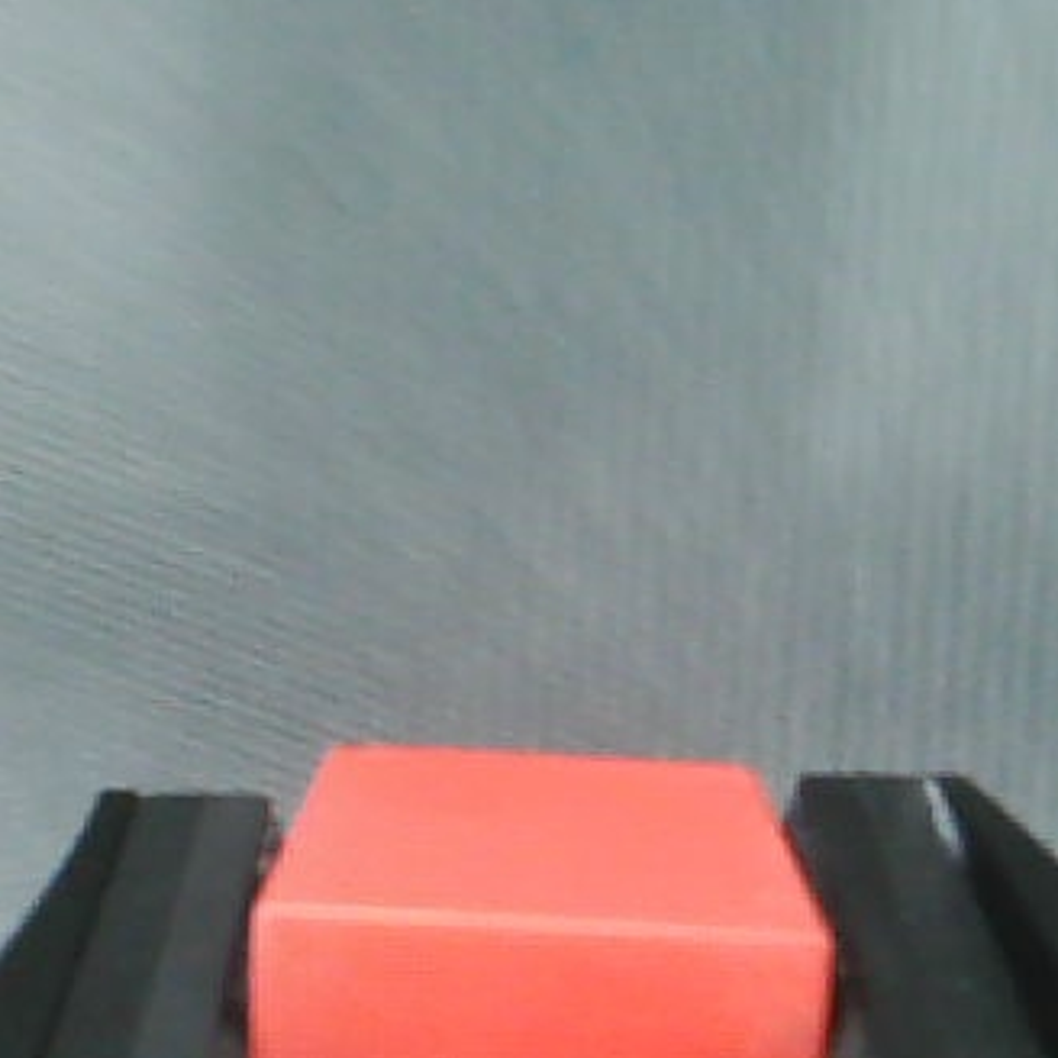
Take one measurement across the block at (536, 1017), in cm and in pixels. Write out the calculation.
True span ≈ 3.3 cm
Endpoints: (253, 1017), (827, 1017)
Apparent span = 827 - 253 = 574 px
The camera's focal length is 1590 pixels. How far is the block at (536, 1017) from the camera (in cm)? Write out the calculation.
Depth = focal length × true span / apparent span = 1590 × 3.3 / 574 = 9.1 cm
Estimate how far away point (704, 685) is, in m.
0.14
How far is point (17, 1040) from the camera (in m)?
0.08
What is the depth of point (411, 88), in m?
0.13
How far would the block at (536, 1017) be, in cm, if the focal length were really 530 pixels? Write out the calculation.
Depth = focal length × true span / apparent span = 530 × 3.3 / 574 = 3.0 cm
